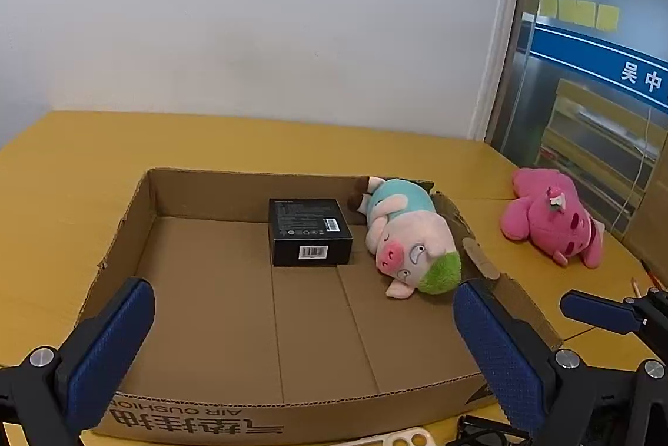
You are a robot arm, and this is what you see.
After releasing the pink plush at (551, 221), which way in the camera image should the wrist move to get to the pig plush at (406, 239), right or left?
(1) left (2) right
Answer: 1
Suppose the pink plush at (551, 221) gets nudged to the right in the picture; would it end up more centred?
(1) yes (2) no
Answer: 2
